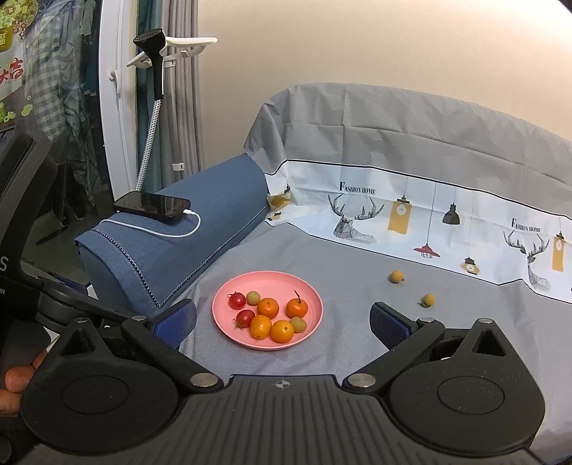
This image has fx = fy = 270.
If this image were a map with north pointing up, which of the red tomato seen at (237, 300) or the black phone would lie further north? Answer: the black phone
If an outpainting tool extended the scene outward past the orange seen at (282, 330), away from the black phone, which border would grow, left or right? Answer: right
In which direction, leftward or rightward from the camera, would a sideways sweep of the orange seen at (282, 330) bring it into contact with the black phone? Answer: leftward
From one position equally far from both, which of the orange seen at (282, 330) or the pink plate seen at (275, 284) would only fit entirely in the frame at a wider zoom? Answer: the pink plate
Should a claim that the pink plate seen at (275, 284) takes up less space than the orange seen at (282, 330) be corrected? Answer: yes
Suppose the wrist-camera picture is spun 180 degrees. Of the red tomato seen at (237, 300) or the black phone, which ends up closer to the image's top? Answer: the red tomato
